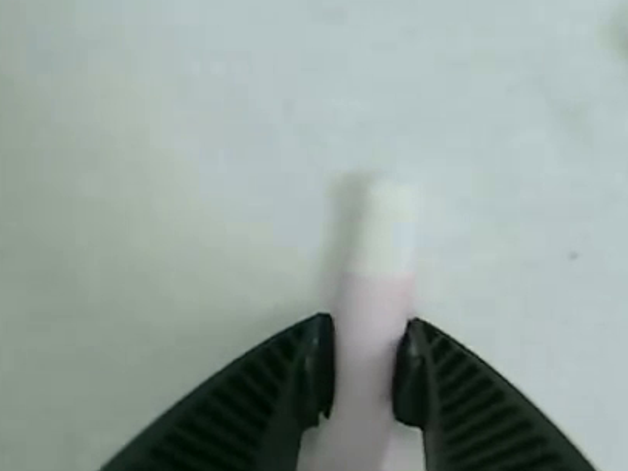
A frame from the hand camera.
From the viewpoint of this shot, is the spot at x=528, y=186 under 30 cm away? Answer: Yes.
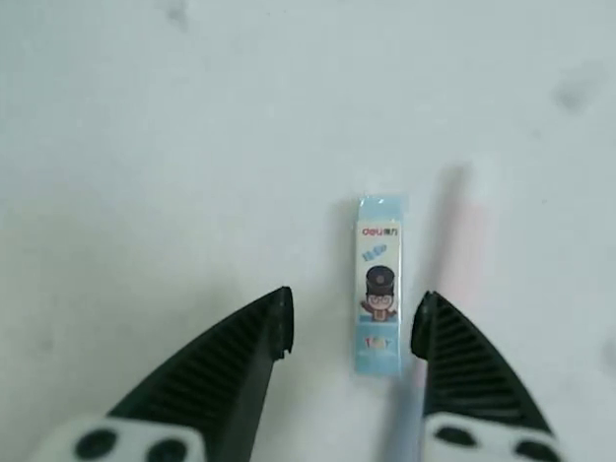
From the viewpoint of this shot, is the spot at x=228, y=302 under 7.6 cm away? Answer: No.
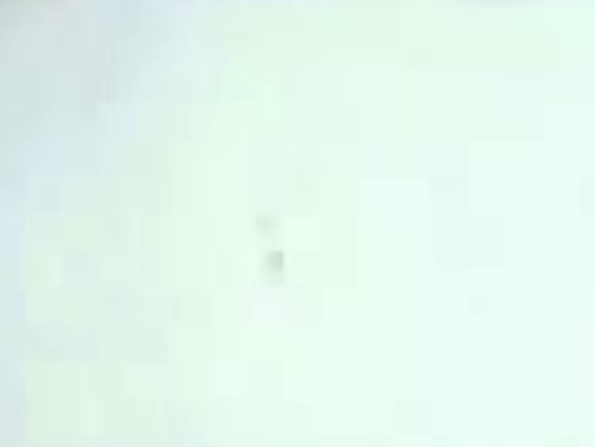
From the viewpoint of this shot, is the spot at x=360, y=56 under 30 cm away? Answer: No.
